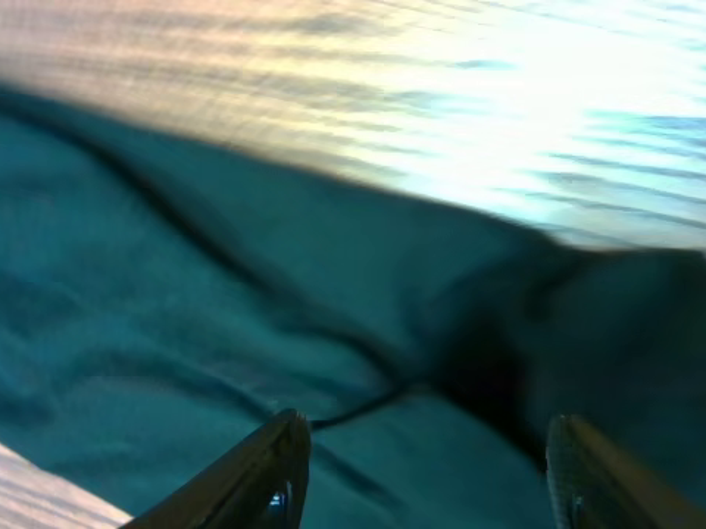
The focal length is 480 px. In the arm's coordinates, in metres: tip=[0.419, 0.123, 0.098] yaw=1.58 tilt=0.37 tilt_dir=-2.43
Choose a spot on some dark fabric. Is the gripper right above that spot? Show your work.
Dark fabric: at (206, 288)
Spot straight below the gripper: (490, 309)
Error right in the picture ≈ -0.138 m
Error up in the picture ≈ 0.001 m
Picture right, in the arm's axes = (cos(yaw), sin(yaw)) = (cos(1.58), sin(1.58)) = (-0.009, 1.000)
Picture up, in the arm's axes = (-sin(yaw), cos(yaw)) = (-1.000, -0.009)
Move = error right × picture right + error up × picture up = -0.138 × (-0.009, 1.000) + 0.001 × (-1.000, -0.009) = (0.000, -0.138) m
Goal = tip + move = (0.419, 0.123) + (0.000, -0.138) = (0.419, -0.015) m
Length of the move = √(0.000² + (-0.138)²) = 0.138 m
Lined up (within 0.02 m)? 0.138 ≥ 0.02, so no
